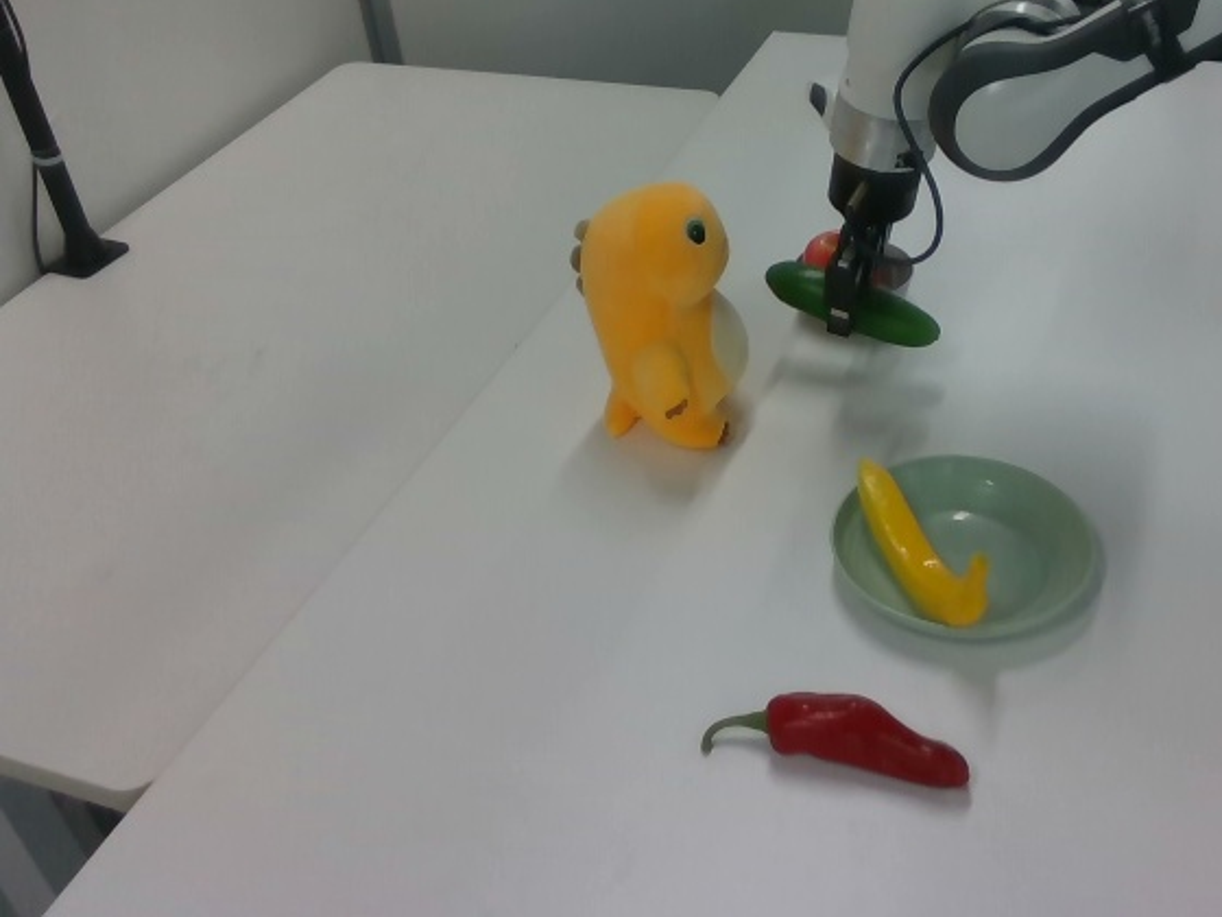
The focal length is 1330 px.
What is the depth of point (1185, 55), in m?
0.877
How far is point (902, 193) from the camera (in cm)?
108.9
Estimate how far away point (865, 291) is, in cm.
122.3
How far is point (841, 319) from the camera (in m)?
1.174
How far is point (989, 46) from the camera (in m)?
0.924
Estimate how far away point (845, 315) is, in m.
1.170
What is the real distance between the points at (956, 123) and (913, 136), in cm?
11.6
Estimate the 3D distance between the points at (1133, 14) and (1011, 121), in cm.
10.2
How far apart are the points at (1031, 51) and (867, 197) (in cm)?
21.7
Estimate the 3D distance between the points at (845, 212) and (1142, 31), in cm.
30.3
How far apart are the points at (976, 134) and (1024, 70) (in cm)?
5.2
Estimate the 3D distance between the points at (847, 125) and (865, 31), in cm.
8.1
